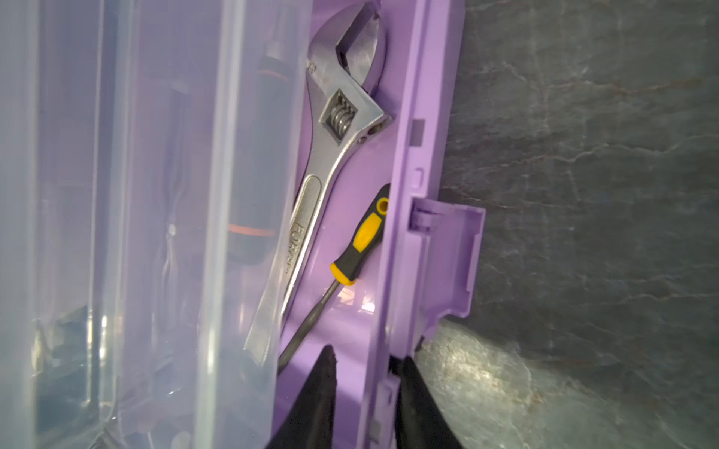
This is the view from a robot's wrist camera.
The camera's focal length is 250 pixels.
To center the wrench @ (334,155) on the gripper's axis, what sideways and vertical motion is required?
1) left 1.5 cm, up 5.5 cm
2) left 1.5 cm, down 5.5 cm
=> 1)
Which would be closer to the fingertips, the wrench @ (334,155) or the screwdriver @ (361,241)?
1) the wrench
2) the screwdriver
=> 2)
